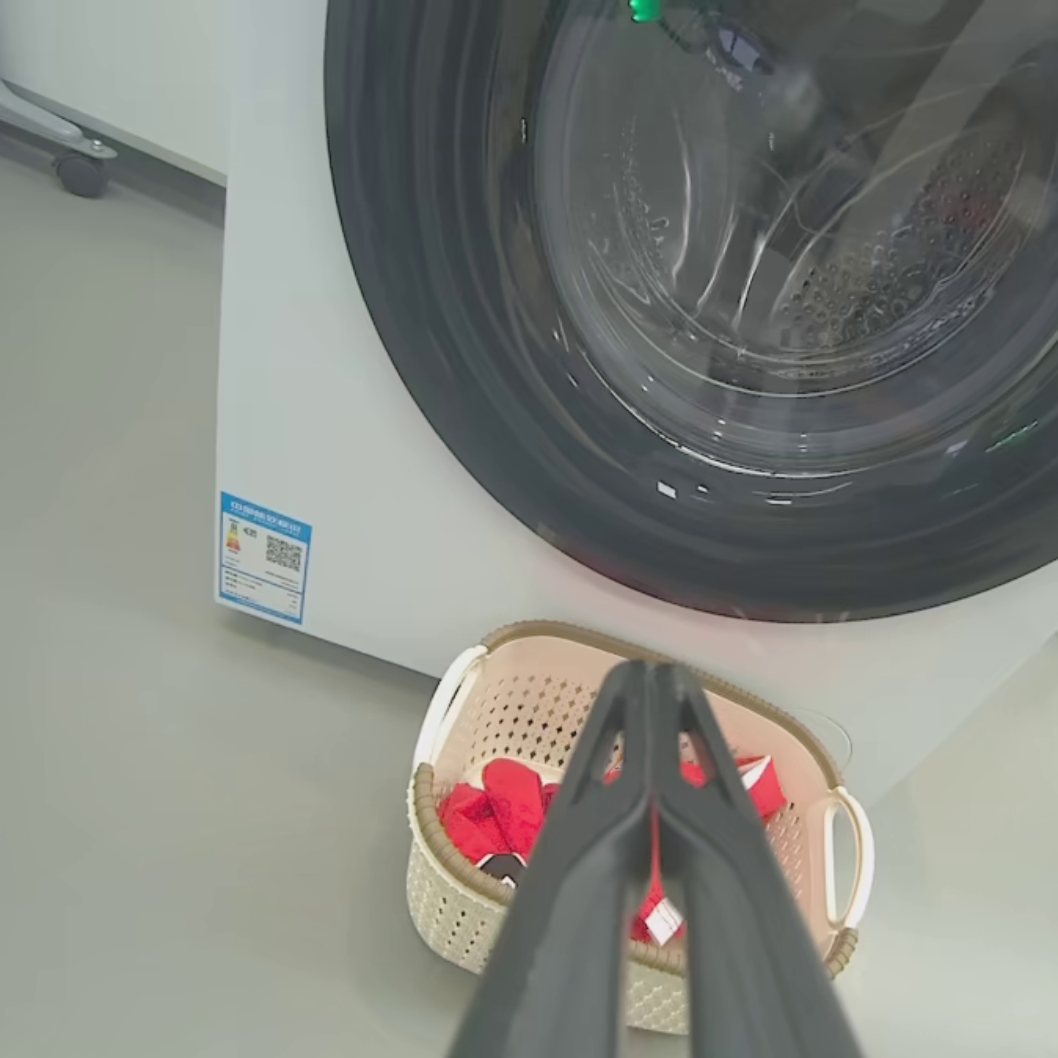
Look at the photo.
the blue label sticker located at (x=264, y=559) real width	0.07 metres
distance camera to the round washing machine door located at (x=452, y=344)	0.42 metres
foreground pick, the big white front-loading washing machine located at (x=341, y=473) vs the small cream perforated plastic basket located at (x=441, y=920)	The small cream perforated plastic basket
